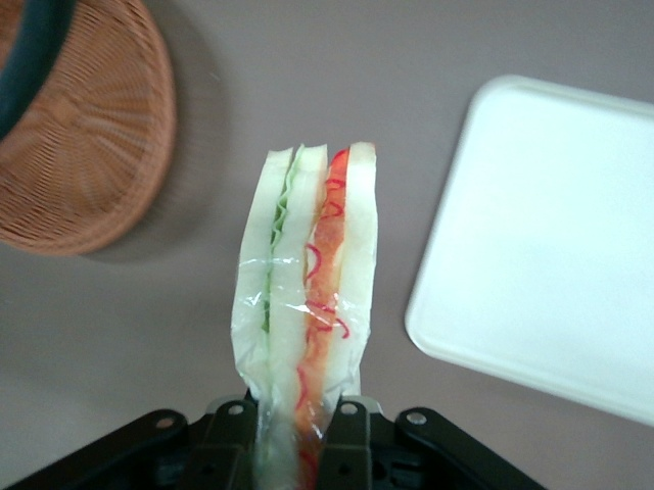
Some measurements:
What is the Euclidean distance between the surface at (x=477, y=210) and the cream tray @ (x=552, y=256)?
About 80 mm.

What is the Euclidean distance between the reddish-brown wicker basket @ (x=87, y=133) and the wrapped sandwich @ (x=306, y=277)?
About 393 mm.

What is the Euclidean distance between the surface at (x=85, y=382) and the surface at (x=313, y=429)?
About 489 mm.

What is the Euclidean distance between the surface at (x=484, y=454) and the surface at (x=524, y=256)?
About 311 mm.

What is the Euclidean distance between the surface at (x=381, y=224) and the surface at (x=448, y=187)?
About 71 mm.

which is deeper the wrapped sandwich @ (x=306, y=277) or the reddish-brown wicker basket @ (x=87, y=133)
The reddish-brown wicker basket is more distant.

